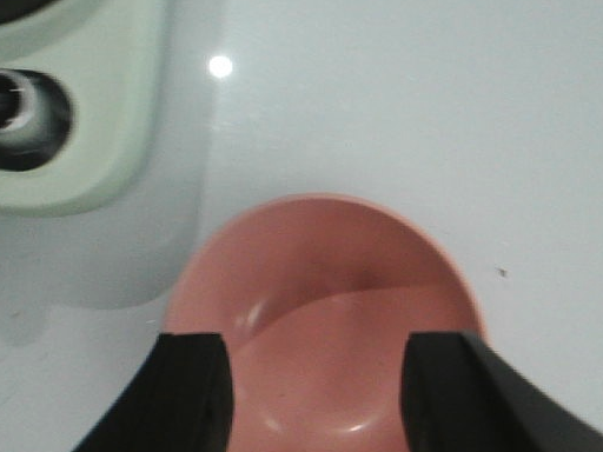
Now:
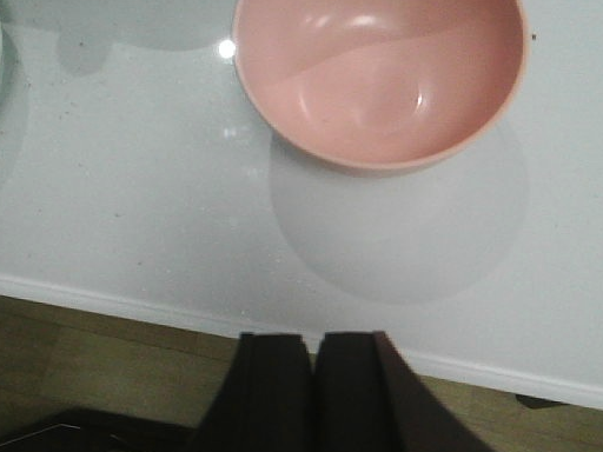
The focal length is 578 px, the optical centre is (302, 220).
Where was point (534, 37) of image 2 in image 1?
[488, 265]
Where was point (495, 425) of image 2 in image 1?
out of view
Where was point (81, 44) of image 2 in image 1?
[16, 310]
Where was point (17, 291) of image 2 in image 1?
out of view
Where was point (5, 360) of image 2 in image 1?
out of view
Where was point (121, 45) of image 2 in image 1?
[57, 308]
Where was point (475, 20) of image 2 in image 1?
[417, 293]
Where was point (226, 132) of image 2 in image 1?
hidden
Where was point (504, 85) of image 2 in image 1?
hidden
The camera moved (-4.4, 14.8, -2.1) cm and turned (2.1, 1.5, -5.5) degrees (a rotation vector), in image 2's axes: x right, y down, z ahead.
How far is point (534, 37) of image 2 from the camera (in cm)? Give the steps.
Same point in image 1: (488, 265)
Lens distortion: small
Corrected for the turn = (488, 265) rotated by (-2.1, -1.5, 5.5) degrees = (466, 303)
Disparity in y = 303 − 37 = 266 px
Pixels from centre = 303 − 220 = 83 px
Depth = (focal length × move down − pixels from centre × move ahead) / disparity = (578 × 14.8 − 83 × (-2.1)) / 266 = (8554.4 − (-174.3)) / 266 = 8728.7 / 266 = 32.8 cm
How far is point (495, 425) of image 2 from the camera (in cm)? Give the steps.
Same point in image 1: out of view, so can't triangulate
Depth by eye ≈ 97.8 cm
